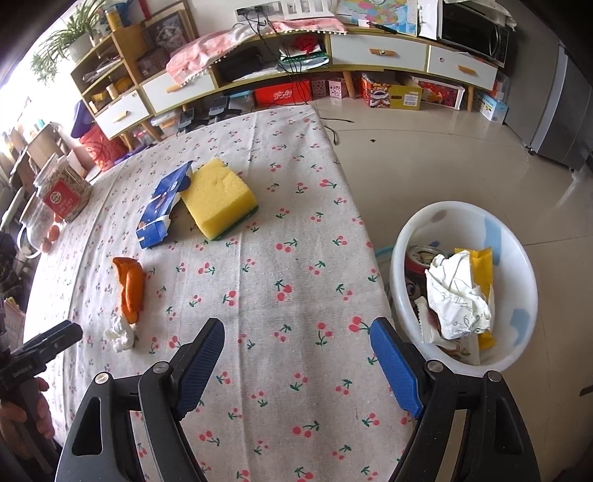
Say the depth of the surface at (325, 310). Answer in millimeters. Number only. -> 174
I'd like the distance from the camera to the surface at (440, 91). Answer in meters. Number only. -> 0.793
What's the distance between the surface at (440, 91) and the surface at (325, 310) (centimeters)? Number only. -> 136.2
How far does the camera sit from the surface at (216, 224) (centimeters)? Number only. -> 19.8
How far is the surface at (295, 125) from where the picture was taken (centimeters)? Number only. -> 29.8
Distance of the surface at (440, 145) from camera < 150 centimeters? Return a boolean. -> True
